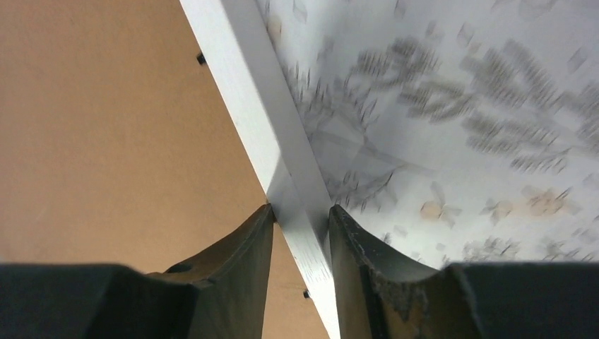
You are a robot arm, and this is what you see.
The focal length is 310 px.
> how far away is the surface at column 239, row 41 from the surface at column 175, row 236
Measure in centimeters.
About 15.3 centimeters, straight-line.
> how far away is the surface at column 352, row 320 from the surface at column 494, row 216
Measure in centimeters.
About 8.7 centimeters, straight-line.
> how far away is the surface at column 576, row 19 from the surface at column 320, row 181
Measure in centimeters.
About 11.0 centimeters, straight-line.
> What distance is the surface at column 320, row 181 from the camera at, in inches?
It's 6.0 inches away.
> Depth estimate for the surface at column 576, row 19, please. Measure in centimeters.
I'd estimate 9.4 centimeters.
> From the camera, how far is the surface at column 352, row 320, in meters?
The camera is 0.080 meters from the surface at column 352, row 320.
